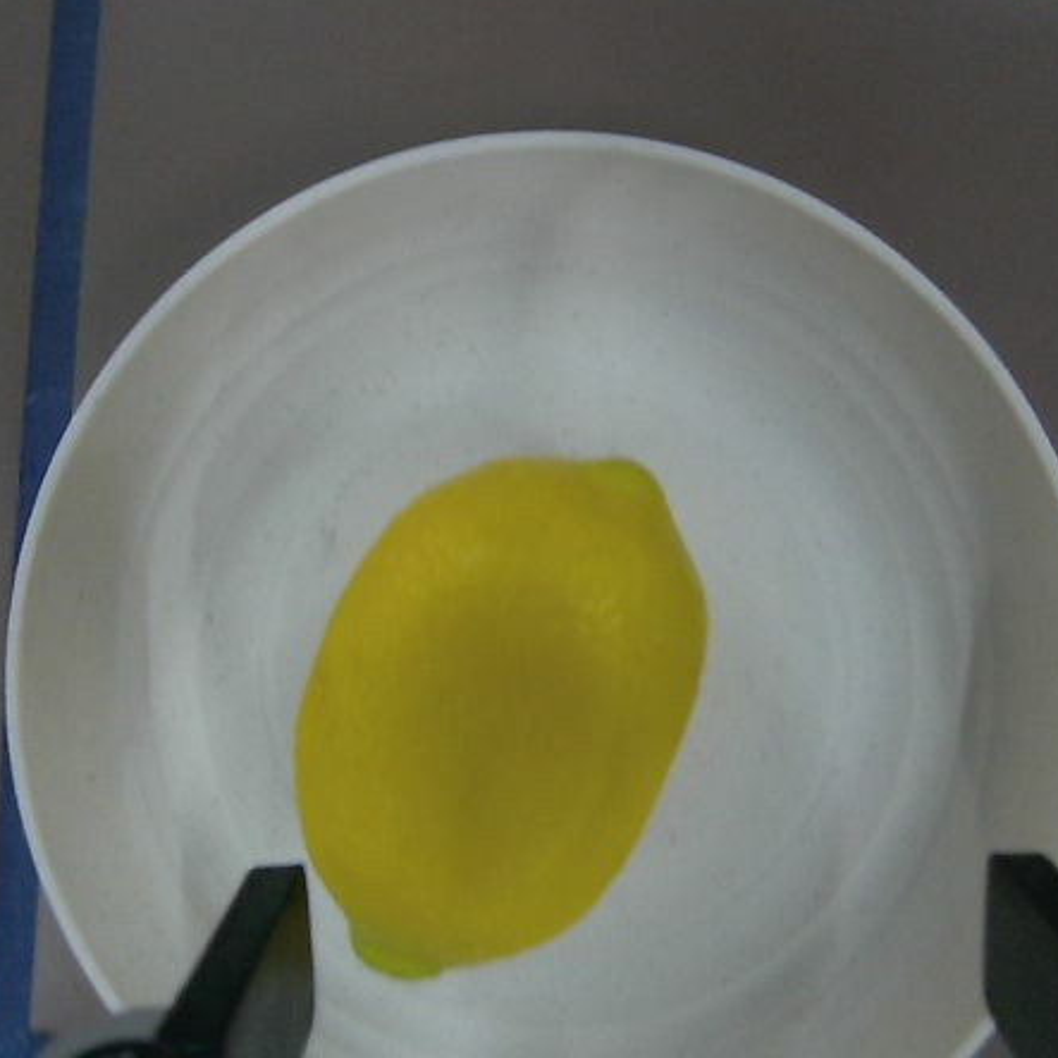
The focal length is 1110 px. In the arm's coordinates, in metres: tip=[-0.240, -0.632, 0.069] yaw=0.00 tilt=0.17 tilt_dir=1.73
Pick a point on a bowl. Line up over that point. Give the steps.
Bowl: pixel (462, 304)
Where the gripper would land: (637, 857)
Error right in the image ~ -0.030 m
Error up in the image ~ 0.098 m
Image right, in the arm's axes = (cos(yaw), sin(yaw)) = (cos(0.00), sin(0.00)) = (1.000, 0.000)
Image up, in the arm's axes = (-sin(yaw), cos(yaw)) = (0.000, 1.000)
Move = error right * image right + error up * image up = -0.030 * (1.000, 0.000) + 0.098 * (0.000, 1.000) = (-0.030, 0.098) m
Goal = tip + move = (-0.240, -0.632) + (-0.030, 0.098) = (-0.270, -0.534) m
Distance to move = sqrt((-0.030)**2 + 0.098**2) = 0.102 m
Lined up before moving (within 0.02 m)? 0.102 >= 0.02, so no
